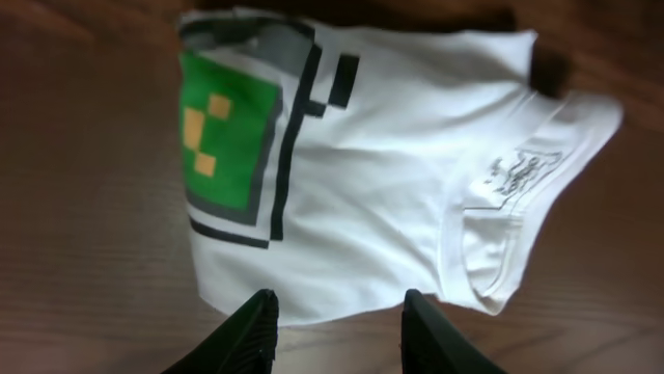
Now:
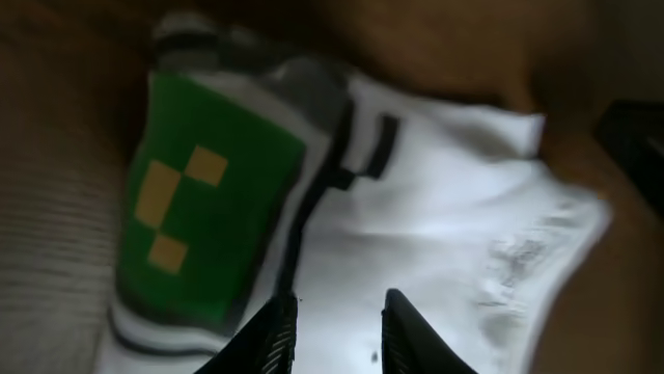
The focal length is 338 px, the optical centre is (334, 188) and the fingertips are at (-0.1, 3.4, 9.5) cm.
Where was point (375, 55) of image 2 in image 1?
[386, 1]
